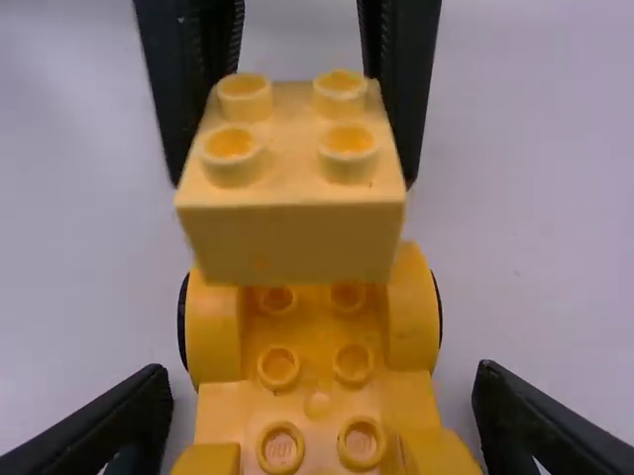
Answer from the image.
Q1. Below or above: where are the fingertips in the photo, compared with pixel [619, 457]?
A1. Above.

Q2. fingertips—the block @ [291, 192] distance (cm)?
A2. Roughly 5.7 cm.

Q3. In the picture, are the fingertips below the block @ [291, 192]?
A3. Yes.

